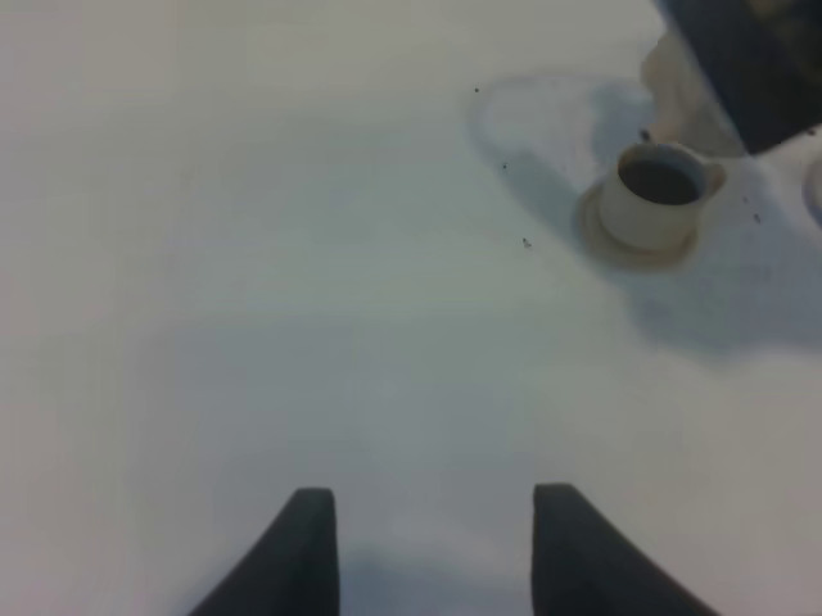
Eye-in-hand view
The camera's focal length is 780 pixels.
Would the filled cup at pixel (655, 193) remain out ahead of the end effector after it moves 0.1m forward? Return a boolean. True
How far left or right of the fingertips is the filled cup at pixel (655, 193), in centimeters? 12.3cm to the right or so.
